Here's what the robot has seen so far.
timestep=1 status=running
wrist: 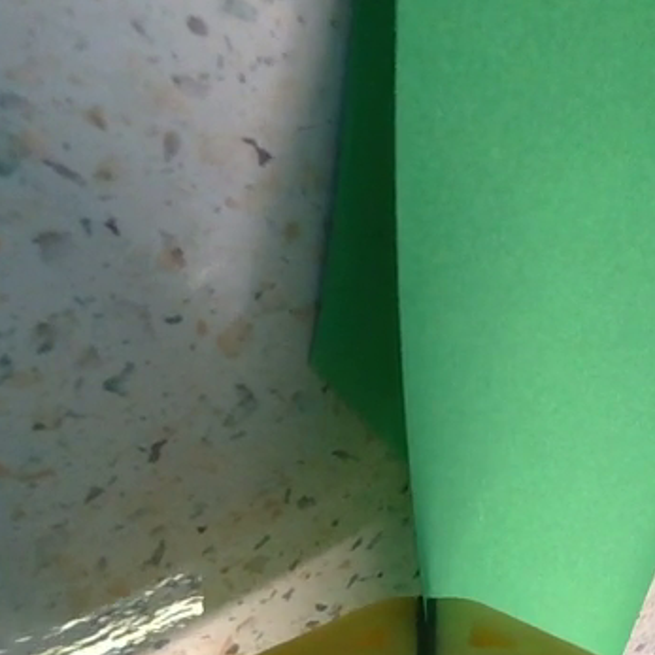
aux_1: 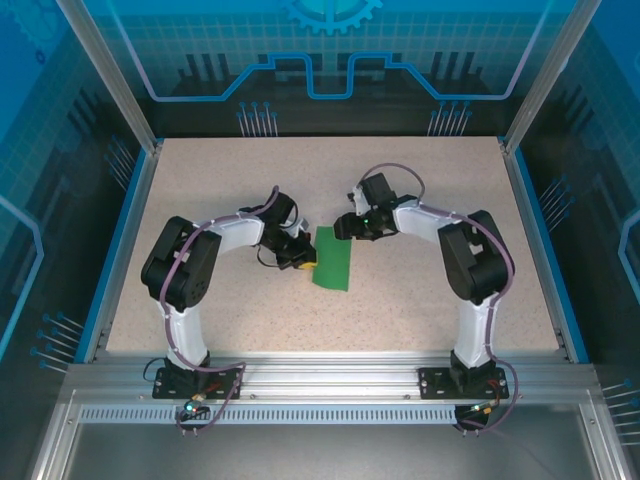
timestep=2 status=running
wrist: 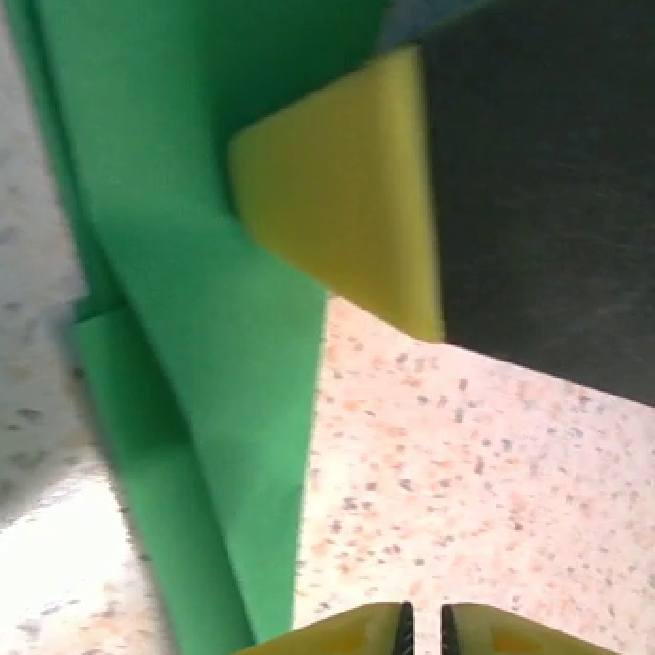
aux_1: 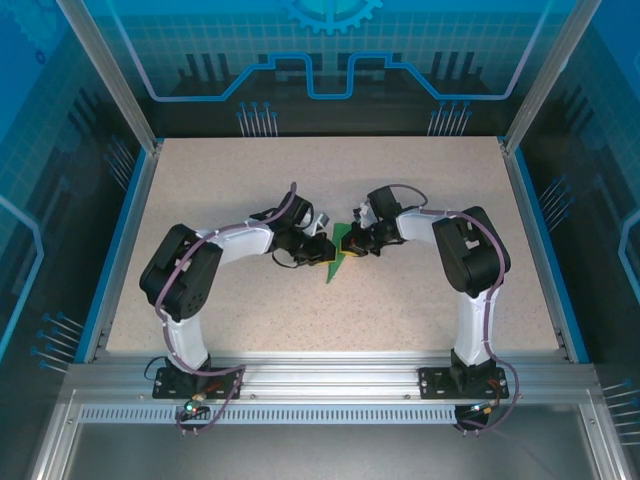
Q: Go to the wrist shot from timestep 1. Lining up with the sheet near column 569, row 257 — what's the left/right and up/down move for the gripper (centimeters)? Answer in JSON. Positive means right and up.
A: {"right_cm": 1.9, "up_cm": 4.1}
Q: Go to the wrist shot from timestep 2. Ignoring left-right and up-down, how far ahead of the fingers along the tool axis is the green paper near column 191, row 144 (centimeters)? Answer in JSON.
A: {"answer_cm": 4.0}
